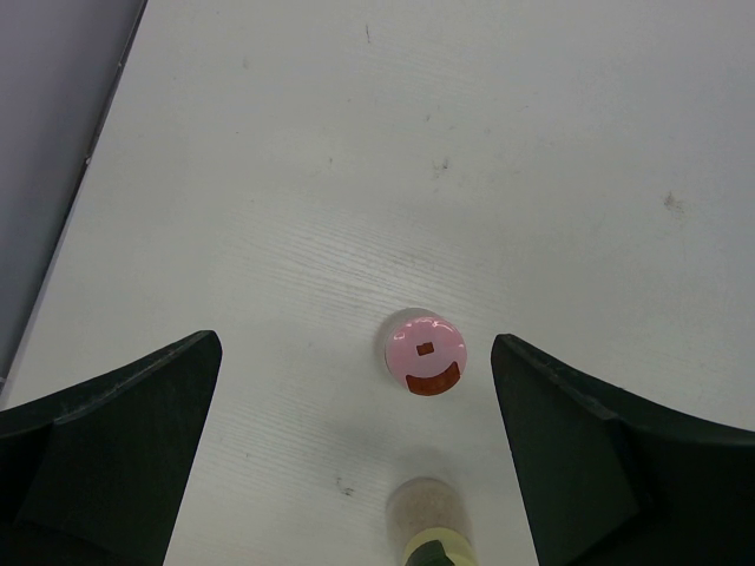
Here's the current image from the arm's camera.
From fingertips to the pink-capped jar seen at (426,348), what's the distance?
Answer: 12.3 cm
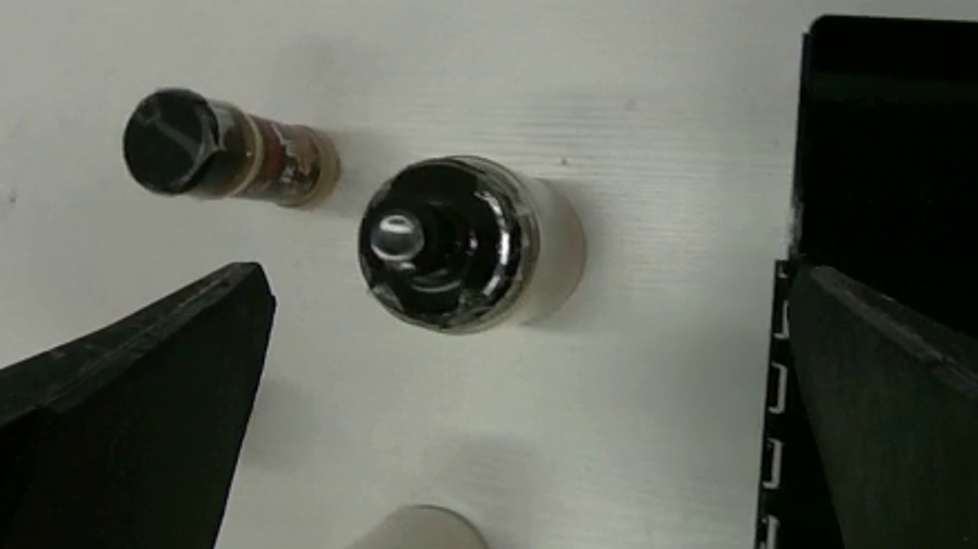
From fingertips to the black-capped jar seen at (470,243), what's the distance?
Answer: 13.5 cm
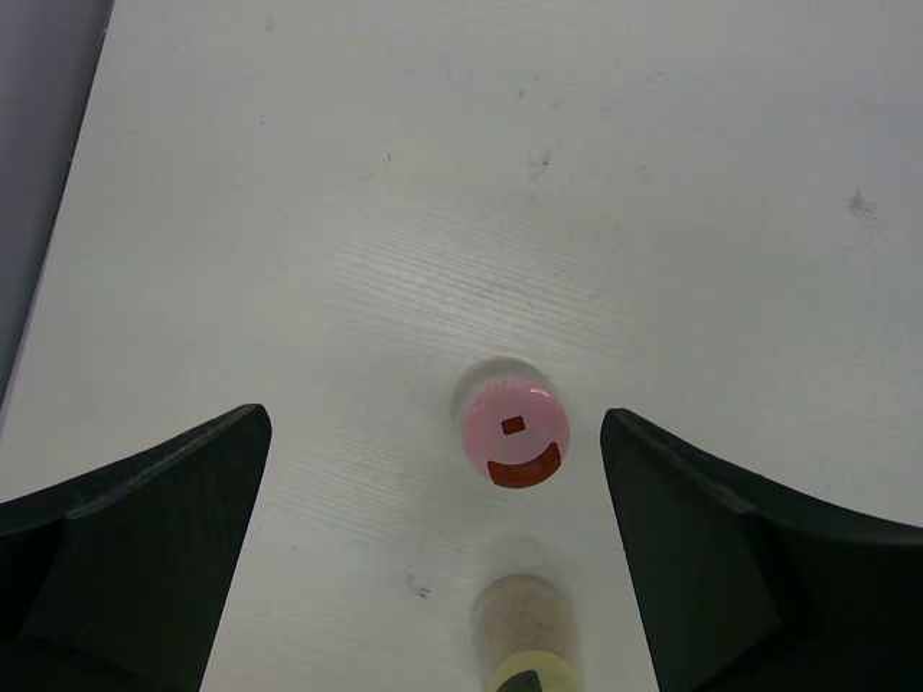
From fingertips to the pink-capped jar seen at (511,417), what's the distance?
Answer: 9.4 cm
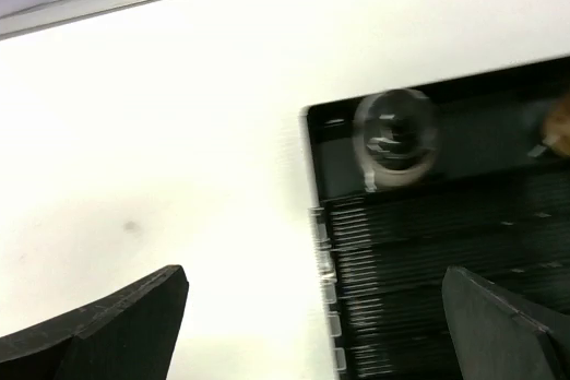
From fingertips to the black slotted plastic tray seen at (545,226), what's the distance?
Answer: 31.4 cm
